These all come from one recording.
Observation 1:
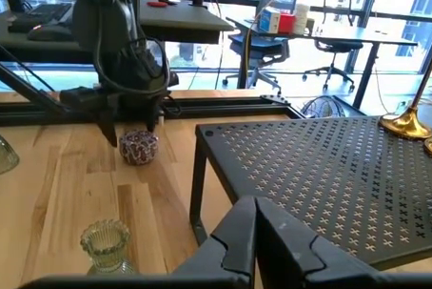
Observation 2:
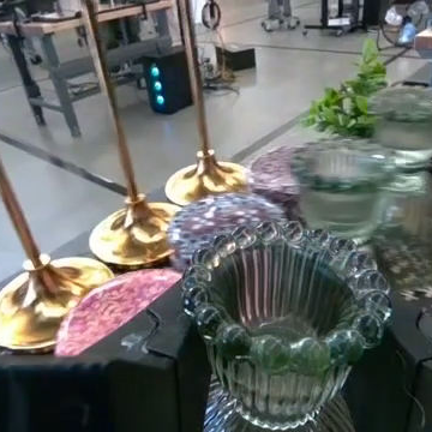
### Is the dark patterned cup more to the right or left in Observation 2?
right

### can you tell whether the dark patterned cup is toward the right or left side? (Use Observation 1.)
left

